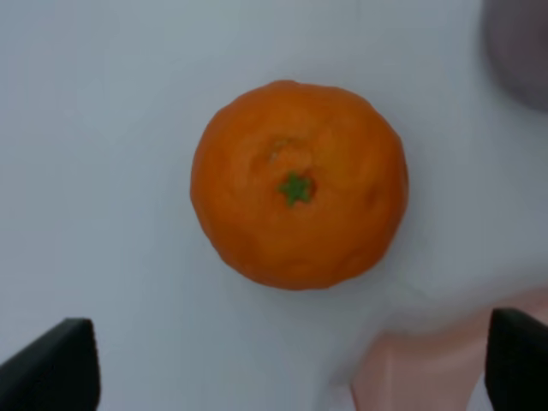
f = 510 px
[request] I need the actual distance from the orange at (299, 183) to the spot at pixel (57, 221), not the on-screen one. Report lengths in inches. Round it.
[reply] 5 in
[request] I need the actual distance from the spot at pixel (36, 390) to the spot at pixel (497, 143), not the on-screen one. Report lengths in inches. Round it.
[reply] 7 in
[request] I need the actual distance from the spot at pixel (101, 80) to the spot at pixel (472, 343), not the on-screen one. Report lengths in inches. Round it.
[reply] 7 in
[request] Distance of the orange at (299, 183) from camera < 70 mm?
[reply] no
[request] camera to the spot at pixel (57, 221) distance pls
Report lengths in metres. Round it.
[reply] 0.21 m
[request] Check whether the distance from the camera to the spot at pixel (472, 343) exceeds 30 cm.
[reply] no
